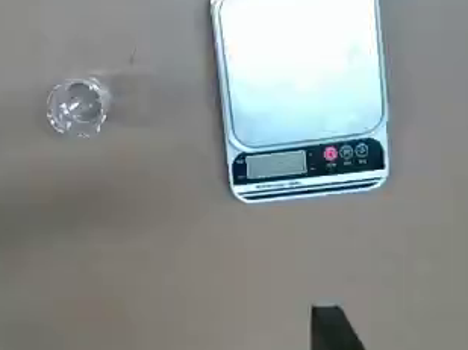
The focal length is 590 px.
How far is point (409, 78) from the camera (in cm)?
54.5
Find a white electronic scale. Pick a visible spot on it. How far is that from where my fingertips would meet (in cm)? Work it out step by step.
Where the fingertips would meet: at (143, 311), depth ≈ 15.6 cm
White electronic scale: at (300, 82), depth ≈ 51.4 cm
Forward = object depth − fingertip depth = 51.4 − 15.6 = 35.8 cm
Right of the fingertips ≈ 11.8 cm
Down from the fingertips ≈ -7.5 cm
Total distance = √(forward² + right² + down²) = √(35.8² + 11.8² + (-7.5)²) = 38.4 cm
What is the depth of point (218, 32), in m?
0.51
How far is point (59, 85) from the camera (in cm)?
54.7
